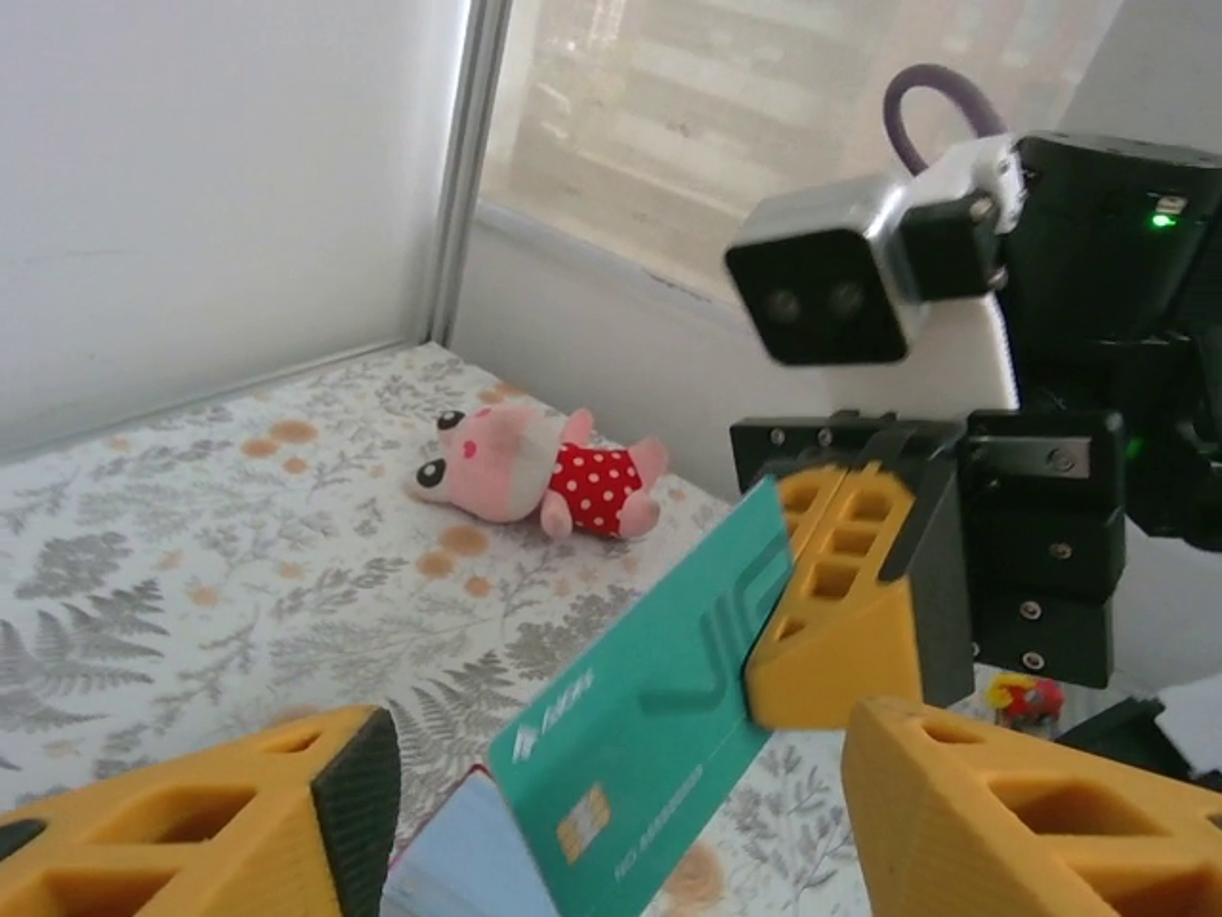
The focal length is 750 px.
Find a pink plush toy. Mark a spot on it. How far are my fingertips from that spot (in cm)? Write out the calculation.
Where the fingertips would meet: at (618, 738), depth ≈ 9.3 cm
Pink plush toy: at (510, 463), depth ≈ 61.8 cm
Forward = object depth - fingertip depth = 61.8 - 9.3 = 52.5 cm
Right of the fingertips ≈ -7.7 cm
Down from the fingertips ≈ -3.1 cm
Total distance = sqrt(forward^2 + right^2 + down^2) = sqrt(52.5^2 + (-7.7)^2 + (-3.1)^2) = 53.2 cm
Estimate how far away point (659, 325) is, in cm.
86.7
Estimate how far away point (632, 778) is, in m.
0.133
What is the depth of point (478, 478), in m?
0.617
